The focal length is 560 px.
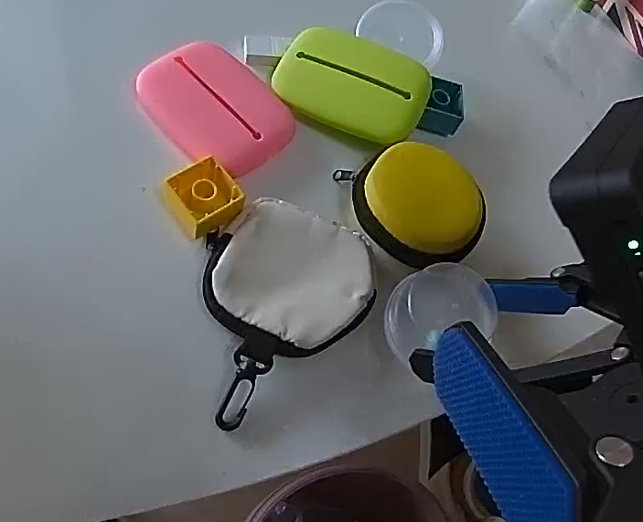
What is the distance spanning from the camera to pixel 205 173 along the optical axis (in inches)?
11.71

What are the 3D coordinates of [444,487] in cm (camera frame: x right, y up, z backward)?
(16.4, -28.7, -66.3)

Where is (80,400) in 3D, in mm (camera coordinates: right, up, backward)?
(-114, -72, -250)

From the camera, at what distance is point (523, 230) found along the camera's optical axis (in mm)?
359

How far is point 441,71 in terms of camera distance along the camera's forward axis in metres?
0.401

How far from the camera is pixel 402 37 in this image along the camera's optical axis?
1.186 ft

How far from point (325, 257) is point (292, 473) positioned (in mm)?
113

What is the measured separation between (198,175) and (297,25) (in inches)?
6.46

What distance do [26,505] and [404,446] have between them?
597 mm

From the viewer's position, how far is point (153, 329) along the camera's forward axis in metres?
0.274

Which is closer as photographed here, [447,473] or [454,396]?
[454,396]

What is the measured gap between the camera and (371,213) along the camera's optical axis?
306 mm

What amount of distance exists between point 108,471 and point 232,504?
468 mm

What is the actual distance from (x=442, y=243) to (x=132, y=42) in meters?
0.241

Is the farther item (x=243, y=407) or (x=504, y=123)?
(x=504, y=123)

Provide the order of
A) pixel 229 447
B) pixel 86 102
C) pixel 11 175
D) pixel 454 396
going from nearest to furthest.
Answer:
pixel 454 396
pixel 229 447
pixel 11 175
pixel 86 102

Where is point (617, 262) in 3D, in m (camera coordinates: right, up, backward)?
(0.088, -0.004, -0.151)

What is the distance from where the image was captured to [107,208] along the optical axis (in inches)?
11.55

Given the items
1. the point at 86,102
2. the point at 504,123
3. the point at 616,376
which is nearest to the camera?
the point at 616,376

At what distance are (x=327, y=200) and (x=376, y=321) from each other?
0.253ft

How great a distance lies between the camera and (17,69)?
31.4 cm

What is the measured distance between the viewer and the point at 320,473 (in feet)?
1.629

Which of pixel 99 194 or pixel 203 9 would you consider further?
pixel 203 9
